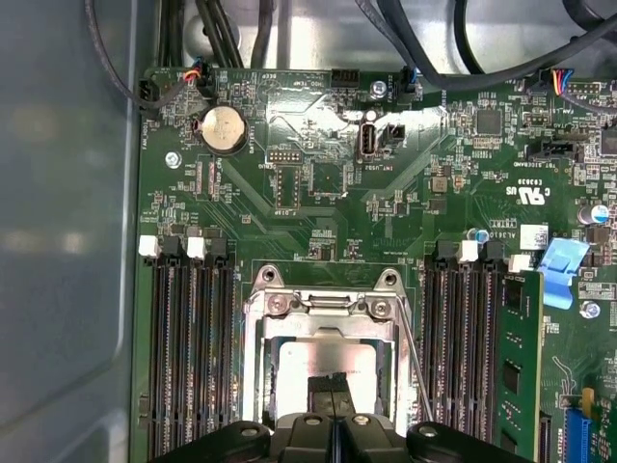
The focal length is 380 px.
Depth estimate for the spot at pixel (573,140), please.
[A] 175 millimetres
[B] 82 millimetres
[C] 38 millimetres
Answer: A
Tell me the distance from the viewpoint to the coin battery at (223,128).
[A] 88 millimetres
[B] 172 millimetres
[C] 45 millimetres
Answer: B
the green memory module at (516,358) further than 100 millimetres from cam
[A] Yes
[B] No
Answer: A
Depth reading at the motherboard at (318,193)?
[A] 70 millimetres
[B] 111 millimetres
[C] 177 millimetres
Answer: C
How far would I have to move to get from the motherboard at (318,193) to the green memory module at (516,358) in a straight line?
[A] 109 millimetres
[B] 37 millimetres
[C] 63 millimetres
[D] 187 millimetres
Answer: A
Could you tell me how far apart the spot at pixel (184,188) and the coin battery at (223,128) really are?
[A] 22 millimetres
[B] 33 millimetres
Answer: B
